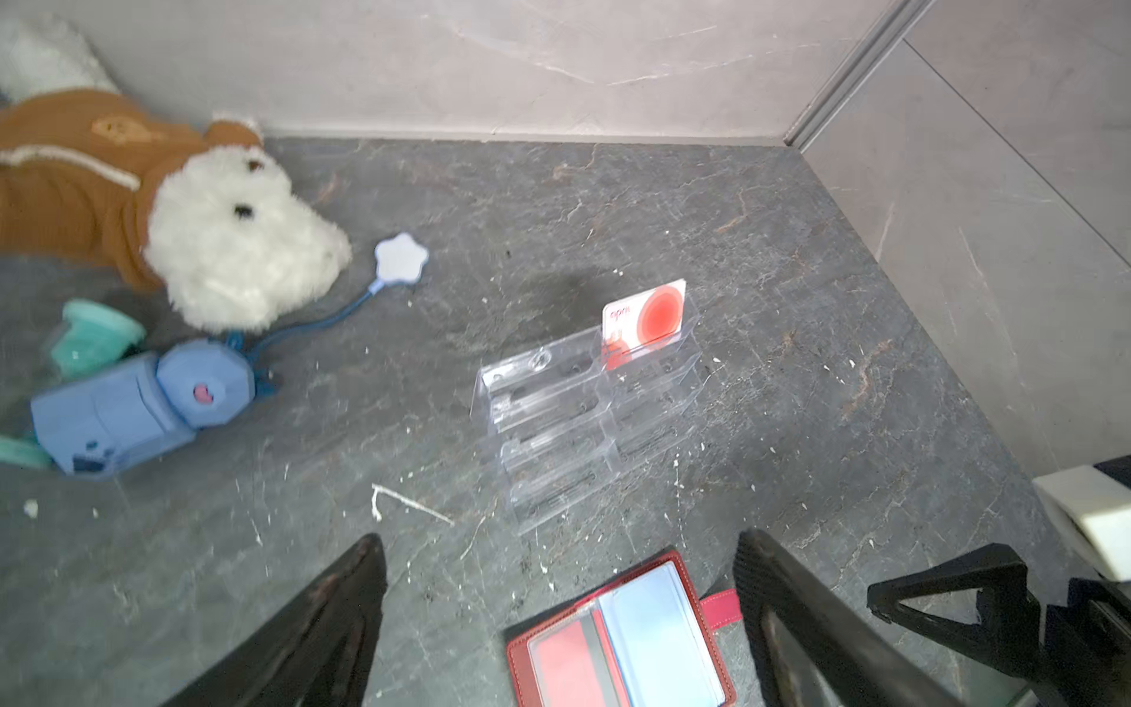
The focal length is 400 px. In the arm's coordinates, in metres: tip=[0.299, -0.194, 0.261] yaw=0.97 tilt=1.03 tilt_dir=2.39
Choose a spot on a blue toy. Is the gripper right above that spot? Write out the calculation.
Blue toy: pixel (140, 404)
Where the gripper would land: (477, 584)
Error right in the picture ≈ -0.222 m
Error up in the picture ≈ 0.088 m
Picture right, in the arm's axes = (cos(yaw), sin(yaw)) = (cos(0.97), sin(0.97)) = (0.565, 0.825)
Picture up, in the arm's axes = (-sin(yaw), cos(yaw)) = (-0.825, 0.565)
Move = error right × picture right + error up × picture up = -0.222 × (0.565, 0.825) + 0.088 × (-0.825, 0.565) = (-0.198, -0.133) m
New position = tip + move = (0.299, -0.194) + (-0.198, -0.133) = (0.101, -0.327) m
Length of the move = √((-0.198)² + (-0.133)²) = 0.239 m
Lined up (within 0.02 m)? 0.239 ≥ 0.02, so no
